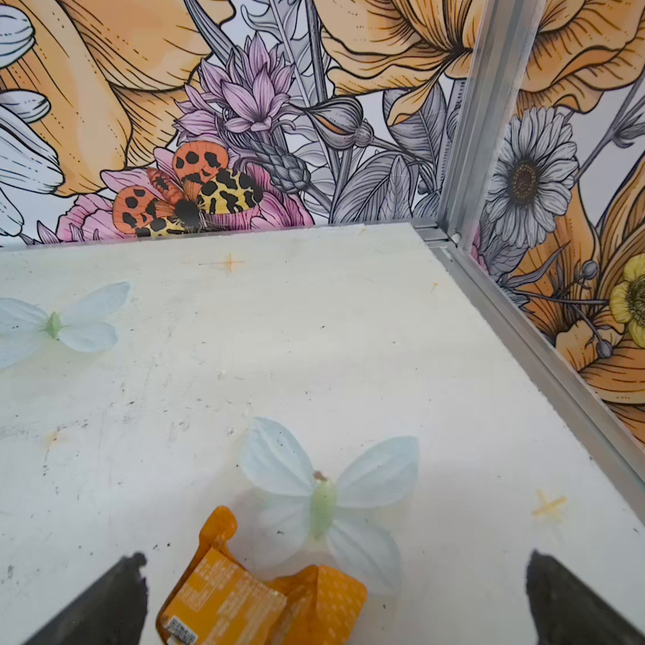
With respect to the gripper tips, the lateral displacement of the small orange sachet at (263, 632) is 1 in to the left.
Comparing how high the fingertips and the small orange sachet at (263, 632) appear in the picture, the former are higher.
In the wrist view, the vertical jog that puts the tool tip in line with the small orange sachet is 3 in down.
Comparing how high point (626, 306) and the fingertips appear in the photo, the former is higher.
